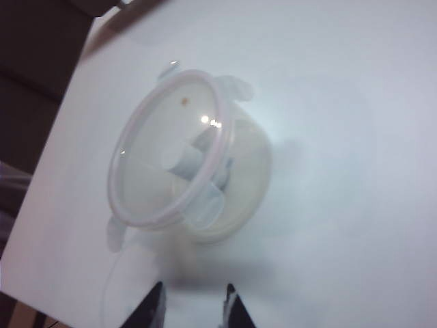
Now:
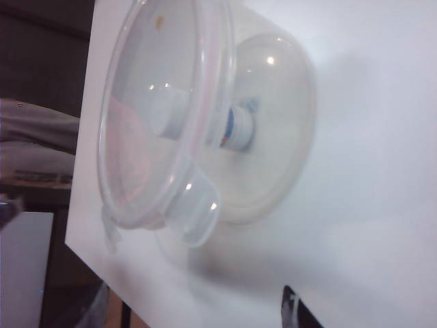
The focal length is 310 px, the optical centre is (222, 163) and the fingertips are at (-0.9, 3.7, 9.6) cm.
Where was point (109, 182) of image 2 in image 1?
[120, 196]
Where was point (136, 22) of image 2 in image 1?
[158, 96]
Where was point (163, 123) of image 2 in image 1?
[174, 162]
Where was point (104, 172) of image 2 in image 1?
[114, 188]
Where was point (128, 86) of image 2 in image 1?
[141, 136]
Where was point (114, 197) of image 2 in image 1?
[125, 207]
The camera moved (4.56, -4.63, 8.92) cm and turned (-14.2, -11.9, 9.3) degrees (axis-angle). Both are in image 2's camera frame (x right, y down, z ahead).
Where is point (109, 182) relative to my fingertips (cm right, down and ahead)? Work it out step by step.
In image 1: (120, 196)
Lens distortion: small
Corrected for the turn = (120, 196) rotated by (14.2, 11.9, -9.3) degrees = (188, 129)
Disparity in x = 188 − 109 = 79 px
Pixels from centre = 188 − 222 = -34 px
Depth = (focal length × move right − pixels from centre × move ahead) / disparity = (310 × 4.56 − (-34) × 8.92) / 79 = (1413.6 − (-303.28)) / 79 = 1716.88 / 79 = 21.7 cm
Right of the camera = (x − centre x) × depth / focal length = (109 − 222) × 21.7 / 310 = -7.9 cm
Down from the camera = (y − centre y) × depth / focal length = (182 − 163) × 21.7 / 310 = 1.3 cm
From the fingertips = (right, down, depth) − fingertips = (-7.9, 1.3, 21.7) − (-0.9, 3.7, 9.6) = (-7.0, -2.4, 12.1) cm
If I closed now, would that point be between the fingertips? no
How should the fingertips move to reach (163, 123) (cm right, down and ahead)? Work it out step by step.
In image 1: (174, 162)
Lens distortion: small
Corrected for the turn = (174, 162) rotated by (14.2, 11.9, -9.3) degrees = (232, 87)
Disparity in x = 232 − 163 = 69 px
Pixels from centre = 232 − 222 = 10 px
Depth = (focal length × move right − pixels from centre × move ahead) / disparity = (310 × 4.56 − 10 × 8.92) / 69 = (1413.6 − 89.2) / 69 = 1324.4 / 69 = 19.2 cm
Right of the camera = (x − centre x) × depth / focal length = (163 − 222) × 19.2 / 310 = -3.7 cm
Down from the camera = (y − centre y) × depth / focal length = (123 − 163) × 19.2 / 310 = -2.5 cm
From the fingertips = (right, down, depth) − fingertips = (-3.7, -2.5, 19.2) − (-0.9, 3.7, 9.6) = (-2.8, -6.2, 9.6) cm
If I closed now, would that point be between the fingertips? no
